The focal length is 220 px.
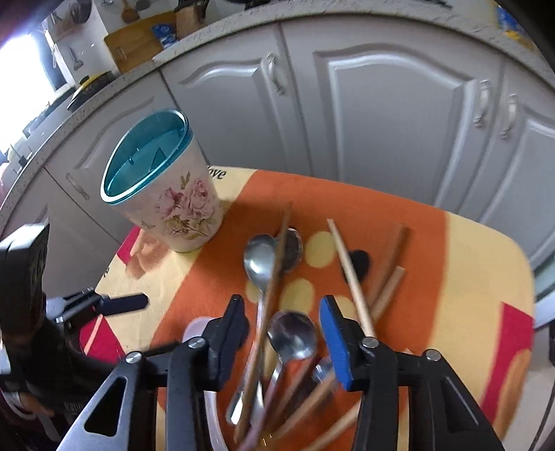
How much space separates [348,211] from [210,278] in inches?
6.60

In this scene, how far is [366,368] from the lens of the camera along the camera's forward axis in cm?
6.0

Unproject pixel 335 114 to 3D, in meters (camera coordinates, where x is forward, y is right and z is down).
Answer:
(0.452, 0.133, -0.262)

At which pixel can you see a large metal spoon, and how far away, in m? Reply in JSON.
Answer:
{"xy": [261, 264], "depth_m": 0.200}

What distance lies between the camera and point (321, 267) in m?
0.20

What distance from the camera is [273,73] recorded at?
0.41 meters

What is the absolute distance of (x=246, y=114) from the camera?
565 mm

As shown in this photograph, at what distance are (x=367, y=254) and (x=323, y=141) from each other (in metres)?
0.42

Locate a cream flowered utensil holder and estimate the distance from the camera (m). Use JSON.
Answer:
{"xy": [163, 193], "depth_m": 0.176}

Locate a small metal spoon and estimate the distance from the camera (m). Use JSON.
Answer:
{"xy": [293, 335], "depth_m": 0.150}

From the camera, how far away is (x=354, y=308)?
0.554 feet

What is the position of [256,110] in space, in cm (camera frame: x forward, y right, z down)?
(53.9, -5.7, -31.9)

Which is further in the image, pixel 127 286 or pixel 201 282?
pixel 127 286

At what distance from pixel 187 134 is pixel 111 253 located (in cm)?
61.8

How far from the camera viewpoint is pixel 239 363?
0.528 ft

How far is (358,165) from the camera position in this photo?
1.754 ft

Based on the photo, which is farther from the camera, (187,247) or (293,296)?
(187,247)

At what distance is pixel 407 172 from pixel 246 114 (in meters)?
0.46

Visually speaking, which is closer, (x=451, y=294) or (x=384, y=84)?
(x=451, y=294)

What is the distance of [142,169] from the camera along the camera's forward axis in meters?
0.23
